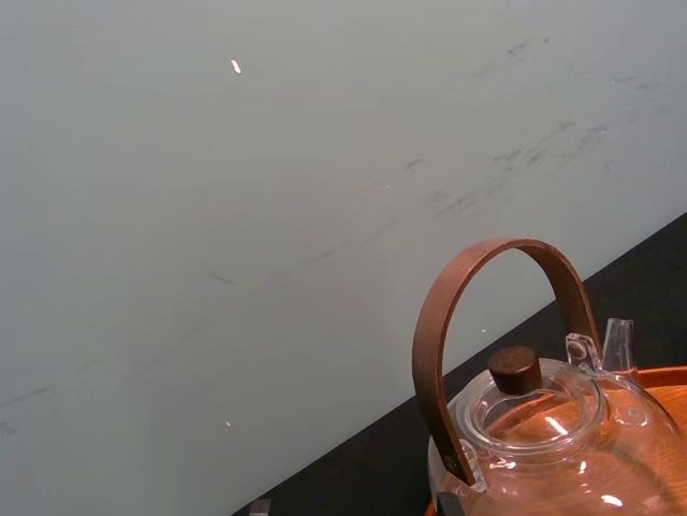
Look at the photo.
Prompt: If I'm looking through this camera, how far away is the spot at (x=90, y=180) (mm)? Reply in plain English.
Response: The distance from the camera to the spot at (x=90, y=180) is 346 millimeters.

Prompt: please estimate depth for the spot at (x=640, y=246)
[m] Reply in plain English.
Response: The z-distance from the camera to the spot at (x=640, y=246) is 0.480 meters.

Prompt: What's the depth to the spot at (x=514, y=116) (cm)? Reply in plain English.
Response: From where the picture was taken, the spot at (x=514, y=116) is about 42.6 centimeters away.

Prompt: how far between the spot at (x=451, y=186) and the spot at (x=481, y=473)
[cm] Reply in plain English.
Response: Going straight from the spot at (x=451, y=186) to the spot at (x=481, y=473) covers 28.1 centimeters.

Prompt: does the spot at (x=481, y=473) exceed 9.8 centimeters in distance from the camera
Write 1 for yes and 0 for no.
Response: 1

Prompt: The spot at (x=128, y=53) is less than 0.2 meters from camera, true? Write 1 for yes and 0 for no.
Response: 0

